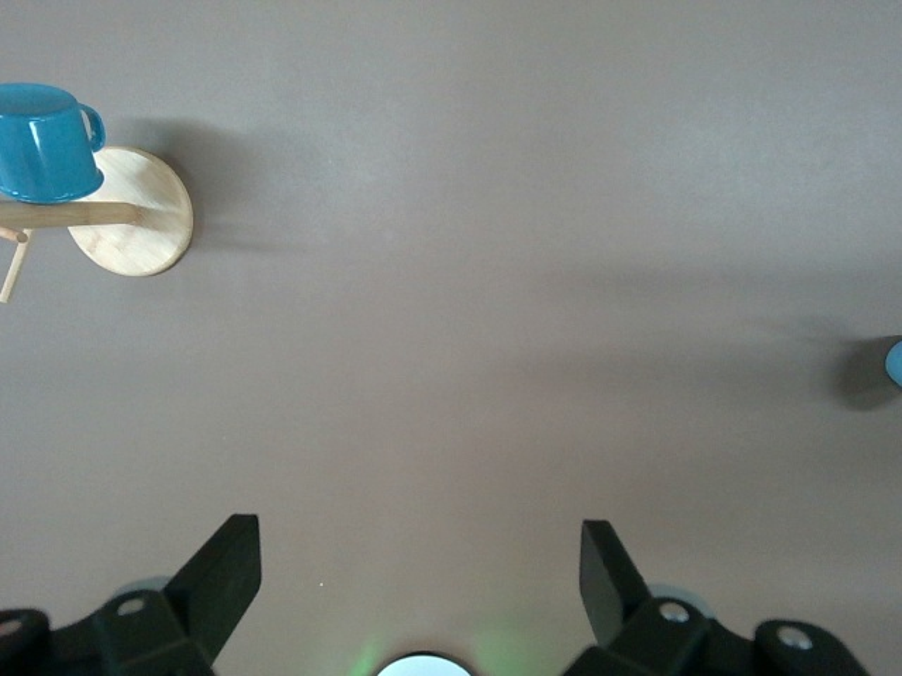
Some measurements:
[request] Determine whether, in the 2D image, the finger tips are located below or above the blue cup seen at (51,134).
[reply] below
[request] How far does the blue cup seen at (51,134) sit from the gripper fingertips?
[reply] 17 inches
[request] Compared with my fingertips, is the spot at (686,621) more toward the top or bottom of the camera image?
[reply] bottom
